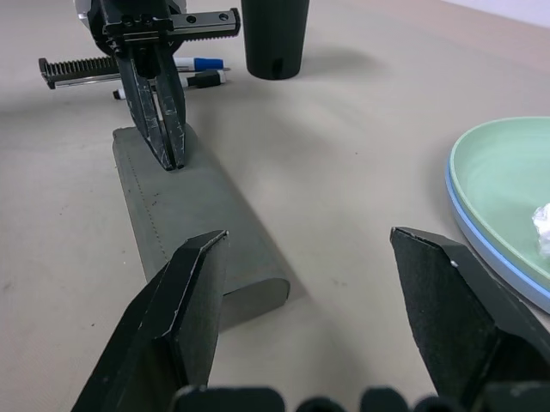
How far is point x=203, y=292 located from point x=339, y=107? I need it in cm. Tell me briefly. Looks like 23.5 cm.
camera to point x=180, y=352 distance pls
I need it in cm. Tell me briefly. Roughly 6.1 cm.
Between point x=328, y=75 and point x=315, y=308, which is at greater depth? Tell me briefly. Probably point x=328, y=75.
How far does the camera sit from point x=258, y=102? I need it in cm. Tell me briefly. It's about 27.7 cm away.
